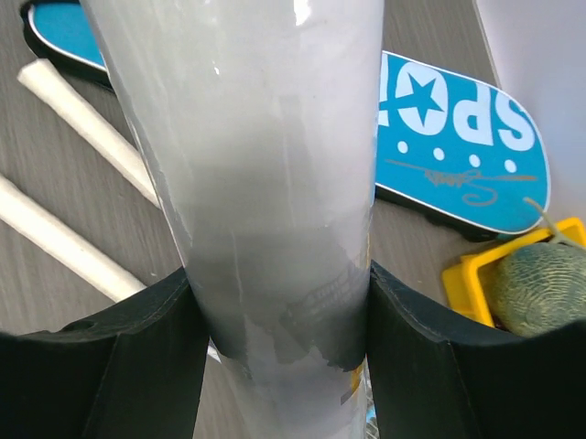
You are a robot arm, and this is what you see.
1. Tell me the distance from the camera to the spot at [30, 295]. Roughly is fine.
Its depth is about 295 millimeters.
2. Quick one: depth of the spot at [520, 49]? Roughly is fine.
574 millimeters from the camera.
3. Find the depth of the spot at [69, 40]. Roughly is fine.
Roughly 313 millimeters.
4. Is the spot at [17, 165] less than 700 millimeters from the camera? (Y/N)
Y
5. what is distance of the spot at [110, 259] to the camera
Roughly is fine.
Somewhere near 307 millimeters.
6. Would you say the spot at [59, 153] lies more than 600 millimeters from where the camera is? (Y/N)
N
